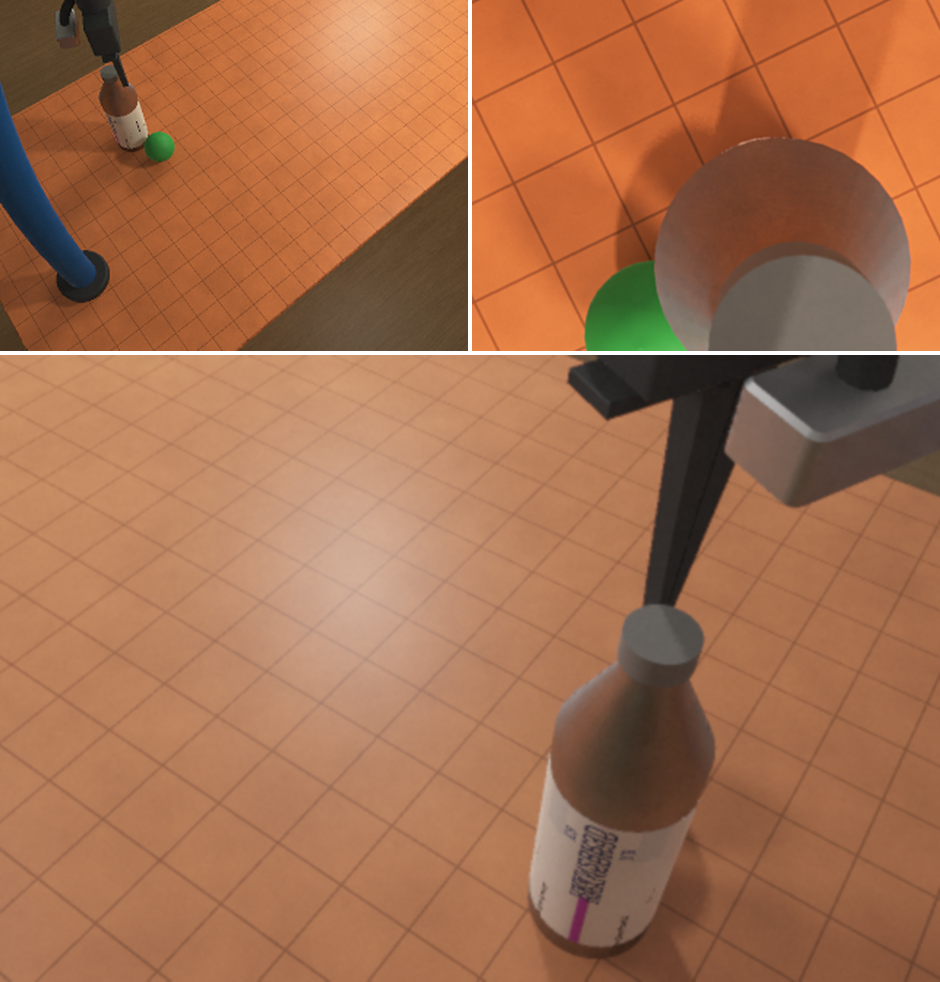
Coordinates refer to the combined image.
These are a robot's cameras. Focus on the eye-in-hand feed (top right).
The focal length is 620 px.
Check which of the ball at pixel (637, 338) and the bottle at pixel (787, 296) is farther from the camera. The ball
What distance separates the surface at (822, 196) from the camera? 5.4 inches
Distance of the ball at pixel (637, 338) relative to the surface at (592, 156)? 3.9 inches
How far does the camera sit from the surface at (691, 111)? 12.1 inches
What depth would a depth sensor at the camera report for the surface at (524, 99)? 12.3 inches
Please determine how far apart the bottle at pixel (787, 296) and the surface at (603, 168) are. 8.8 inches
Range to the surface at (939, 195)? 11.8 inches
